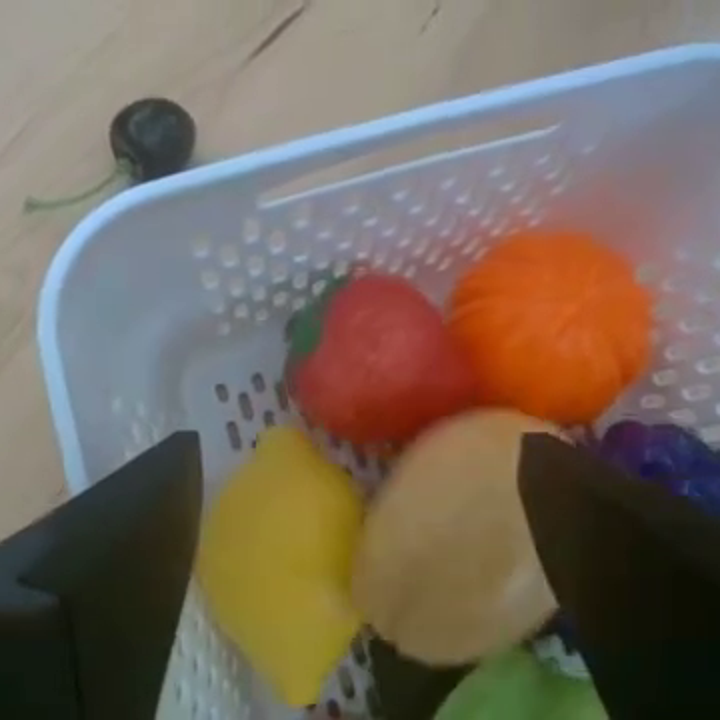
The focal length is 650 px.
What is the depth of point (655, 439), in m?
0.154
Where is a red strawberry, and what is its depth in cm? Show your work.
Pixel: (379, 359)
Edge pixels: (299, 402), (446, 324)
Apparent size = sqrt((446 - 299)^2 + (402 - 324)^2) = 166 px
Physical size: about 4.0 cm
Depth = focal length * physical size / apparent size = 650 * 4.0 / 166 = 15.7 cm
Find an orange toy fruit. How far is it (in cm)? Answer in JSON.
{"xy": [553, 323], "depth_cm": 16.0}
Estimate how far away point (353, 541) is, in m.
0.150
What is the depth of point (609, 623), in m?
0.079
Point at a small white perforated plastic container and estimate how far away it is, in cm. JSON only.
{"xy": [353, 221], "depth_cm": 13.8}
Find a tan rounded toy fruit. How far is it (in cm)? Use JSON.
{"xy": [453, 545], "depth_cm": 13.4}
